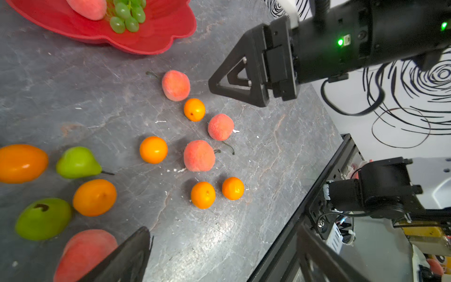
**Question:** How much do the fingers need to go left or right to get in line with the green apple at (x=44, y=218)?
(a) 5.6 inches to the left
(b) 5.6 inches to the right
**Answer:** a

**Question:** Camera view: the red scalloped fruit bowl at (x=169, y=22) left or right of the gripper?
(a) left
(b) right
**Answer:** a

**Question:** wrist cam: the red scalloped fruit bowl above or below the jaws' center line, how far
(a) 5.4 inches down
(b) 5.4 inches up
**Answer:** b

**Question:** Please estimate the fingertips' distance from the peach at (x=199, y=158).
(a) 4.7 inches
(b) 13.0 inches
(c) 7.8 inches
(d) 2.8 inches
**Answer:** a

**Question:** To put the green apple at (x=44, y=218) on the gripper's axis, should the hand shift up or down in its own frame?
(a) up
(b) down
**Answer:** b

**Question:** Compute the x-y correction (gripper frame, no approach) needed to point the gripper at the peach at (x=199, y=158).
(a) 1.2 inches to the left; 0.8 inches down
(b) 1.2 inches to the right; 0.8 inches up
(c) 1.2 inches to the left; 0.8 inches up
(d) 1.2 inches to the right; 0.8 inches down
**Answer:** a

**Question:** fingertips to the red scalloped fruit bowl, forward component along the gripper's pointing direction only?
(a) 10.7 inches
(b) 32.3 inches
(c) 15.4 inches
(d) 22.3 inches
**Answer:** a

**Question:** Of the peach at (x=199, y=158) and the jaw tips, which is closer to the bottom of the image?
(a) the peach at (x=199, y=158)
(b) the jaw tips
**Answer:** b

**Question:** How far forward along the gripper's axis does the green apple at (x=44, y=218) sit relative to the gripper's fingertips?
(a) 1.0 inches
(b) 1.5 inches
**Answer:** a

